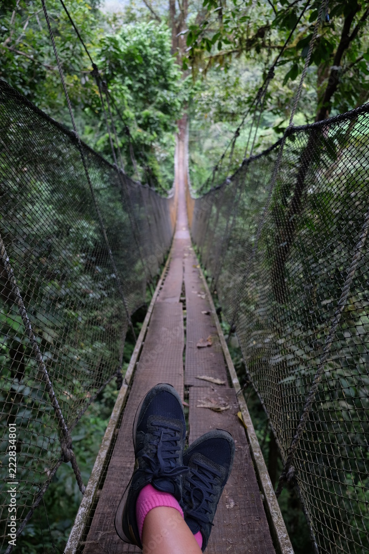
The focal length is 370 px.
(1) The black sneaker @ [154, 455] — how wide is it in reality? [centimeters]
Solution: Approximately 10.0 cm.
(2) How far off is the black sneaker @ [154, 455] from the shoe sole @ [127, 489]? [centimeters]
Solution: Approximately 7.1 cm.
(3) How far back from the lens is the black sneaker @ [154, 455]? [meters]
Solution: Approximately 0.631 m.
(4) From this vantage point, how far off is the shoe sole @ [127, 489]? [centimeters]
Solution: Approximately 62.1 cm.
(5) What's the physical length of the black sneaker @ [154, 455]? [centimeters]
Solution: Approximately 28.6 cm.
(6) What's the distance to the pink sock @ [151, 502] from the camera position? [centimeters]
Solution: Approximately 55.5 cm.
